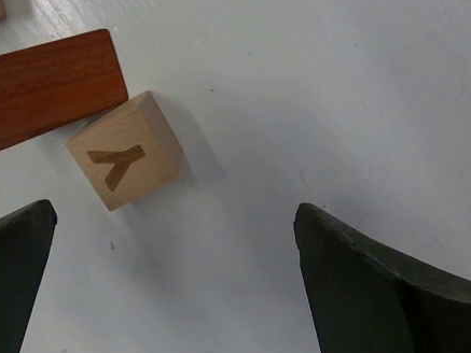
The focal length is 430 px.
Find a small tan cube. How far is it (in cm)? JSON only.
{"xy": [129, 153], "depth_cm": 14.8}
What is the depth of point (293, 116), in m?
0.169
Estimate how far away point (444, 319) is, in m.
0.062
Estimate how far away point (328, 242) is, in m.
0.114
